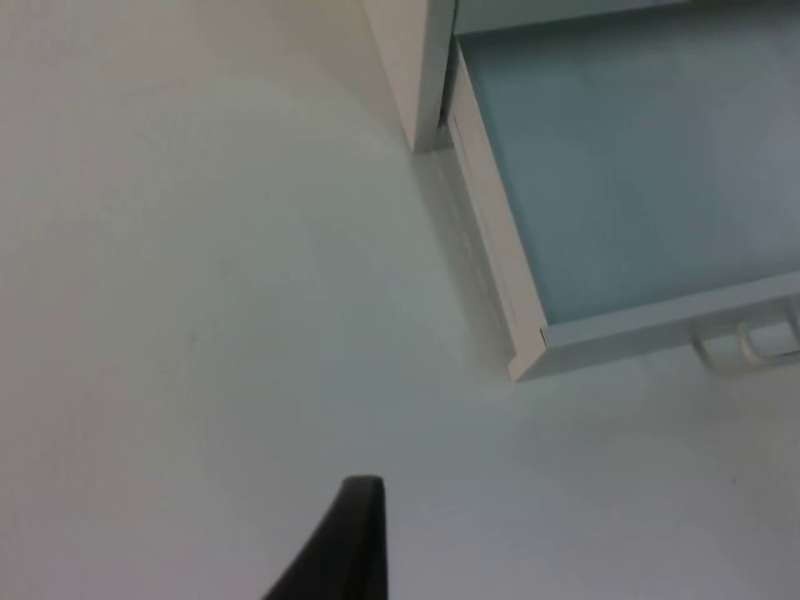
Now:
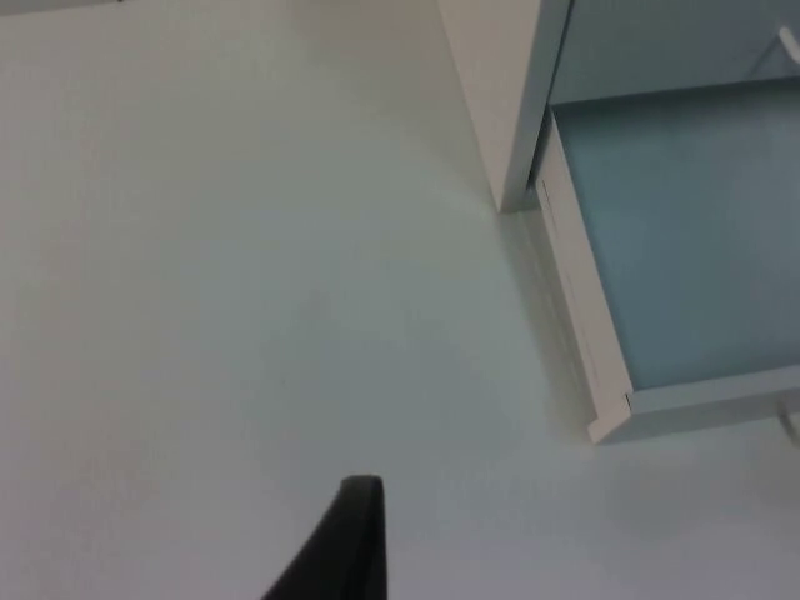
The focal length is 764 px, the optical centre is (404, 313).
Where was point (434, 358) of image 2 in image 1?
[352, 304]
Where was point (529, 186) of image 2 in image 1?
[441, 124]
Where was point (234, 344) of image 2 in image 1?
[141, 301]
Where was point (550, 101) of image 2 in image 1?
[455, 32]
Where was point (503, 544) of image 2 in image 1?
[427, 485]
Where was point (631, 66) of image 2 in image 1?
out of view
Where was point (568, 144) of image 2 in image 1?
[477, 78]
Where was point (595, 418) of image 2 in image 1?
[514, 355]
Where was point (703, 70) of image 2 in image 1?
out of view
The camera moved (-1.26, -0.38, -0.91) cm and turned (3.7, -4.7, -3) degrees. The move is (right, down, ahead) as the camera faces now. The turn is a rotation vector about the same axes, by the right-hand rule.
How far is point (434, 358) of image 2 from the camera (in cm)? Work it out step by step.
Match in image 1: (352, 304)
Lens distortion: small
Corrected for the turn = (352, 304) rotated by (-3.7, 4.7, 3) degrees = (414, 352)
Disparity in x = 414 - 434 = -20 px
Pixels from centre = 414 - 404 = 10 px
Depth = (focal length * move right - pixels from centre * move ahead) / disparity = (764 * (-1.26) - 10 * (-0.91)) / (-20) = (-962.64 - (-9.1)) / (-20) = -953.54 / (-20) = 47.7 cm
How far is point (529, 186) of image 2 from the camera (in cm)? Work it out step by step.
Match in image 1: (441, 124)
Lens distortion: small
Corrected for the turn = (441, 124) rotated by (-3.7, 4.7, 3) degrees = (512, 178)
Disparity in x = 512 - 529 = -17 px
Pixels from centre = 512 - 404 = 108 px
Depth = (focal length * move right - pixels from centre * move ahead) / disparity = (764 * (-1.26) - 108 * (-0.91)) / (-17) = (-962.64 - (-98.28)) / (-17) = -864.36 / (-17) = 50.8 cm
